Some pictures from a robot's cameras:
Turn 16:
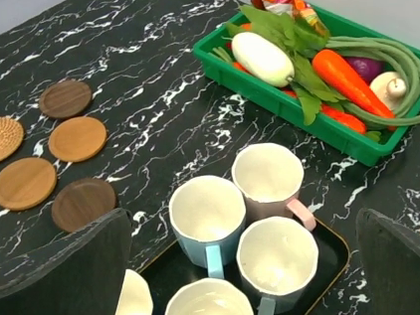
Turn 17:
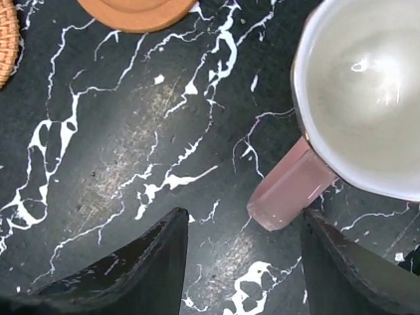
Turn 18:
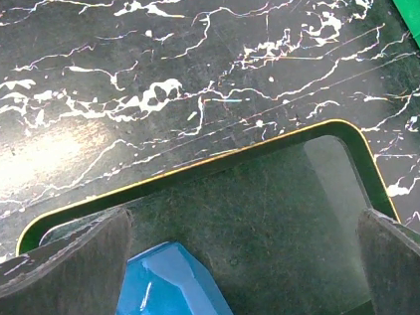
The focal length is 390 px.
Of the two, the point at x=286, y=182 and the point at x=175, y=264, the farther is the point at x=286, y=182.
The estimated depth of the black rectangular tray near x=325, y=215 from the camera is 36.1 centimeters.
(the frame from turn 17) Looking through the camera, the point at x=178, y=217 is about 13.1 centimeters away.
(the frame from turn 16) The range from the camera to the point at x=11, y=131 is 66.6 centimeters.
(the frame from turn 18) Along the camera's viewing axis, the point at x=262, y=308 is 33.4 centimeters out.
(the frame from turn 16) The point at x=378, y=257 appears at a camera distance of 11.8 centimeters.
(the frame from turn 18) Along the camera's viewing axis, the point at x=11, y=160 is 34.1 centimeters out.
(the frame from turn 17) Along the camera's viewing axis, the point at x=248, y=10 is 23.6 centimeters out.
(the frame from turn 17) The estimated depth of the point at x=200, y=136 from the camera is 24.9 centimeters.
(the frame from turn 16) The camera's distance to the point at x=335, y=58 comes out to 60.7 centimeters.
